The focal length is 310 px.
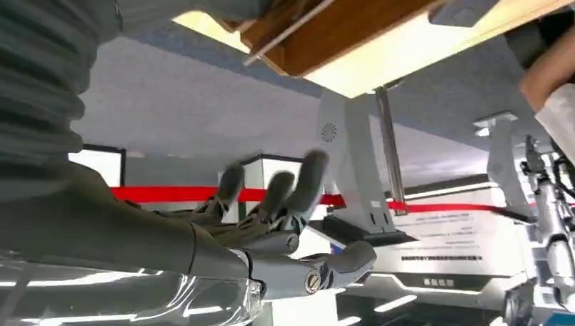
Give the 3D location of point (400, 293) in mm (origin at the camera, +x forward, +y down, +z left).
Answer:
(7719, 3299, -2853)

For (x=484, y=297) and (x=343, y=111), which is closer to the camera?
(x=343, y=111)

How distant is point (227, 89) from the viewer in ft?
6.649

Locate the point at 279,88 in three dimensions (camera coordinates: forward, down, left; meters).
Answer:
(2.067, -0.498, 0.052)

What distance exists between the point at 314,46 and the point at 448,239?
26.138 feet

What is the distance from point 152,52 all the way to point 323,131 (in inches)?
38.14

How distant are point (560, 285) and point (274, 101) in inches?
74.37

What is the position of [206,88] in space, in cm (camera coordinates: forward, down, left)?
(199.3, -48.0, 51.8)

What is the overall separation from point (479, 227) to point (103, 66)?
7330mm

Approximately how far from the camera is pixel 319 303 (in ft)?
11.658

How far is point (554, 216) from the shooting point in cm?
141.4

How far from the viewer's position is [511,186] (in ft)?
9.195

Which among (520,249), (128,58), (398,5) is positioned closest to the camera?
(398,5)

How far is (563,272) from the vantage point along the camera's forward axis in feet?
4.502

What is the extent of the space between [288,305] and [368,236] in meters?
2.359

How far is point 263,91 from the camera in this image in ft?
6.868

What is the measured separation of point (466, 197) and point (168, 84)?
6781mm

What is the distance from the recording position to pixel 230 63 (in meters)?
1.738

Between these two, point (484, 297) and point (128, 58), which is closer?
point (128, 58)

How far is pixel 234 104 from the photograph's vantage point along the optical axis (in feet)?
7.397

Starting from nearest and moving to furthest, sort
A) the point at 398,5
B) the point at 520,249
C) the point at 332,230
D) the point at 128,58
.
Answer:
the point at 398,5
the point at 332,230
the point at 128,58
the point at 520,249

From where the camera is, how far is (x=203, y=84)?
6.396ft

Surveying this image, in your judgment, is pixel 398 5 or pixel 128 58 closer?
pixel 398 5
